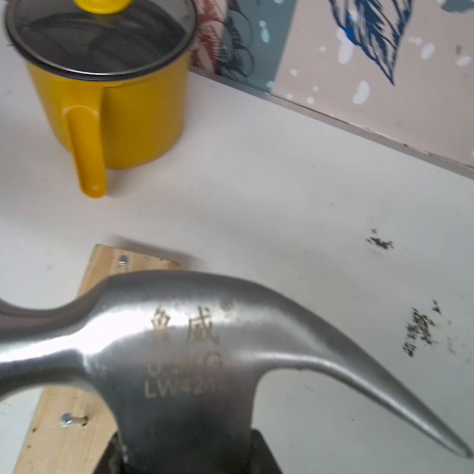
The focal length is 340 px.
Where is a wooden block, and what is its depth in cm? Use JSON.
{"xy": [61, 452], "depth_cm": 23.2}
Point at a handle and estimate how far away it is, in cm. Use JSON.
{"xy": [84, 93], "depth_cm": 27.1}
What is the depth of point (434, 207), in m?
0.398
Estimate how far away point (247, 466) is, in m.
0.078
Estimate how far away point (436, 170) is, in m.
0.424
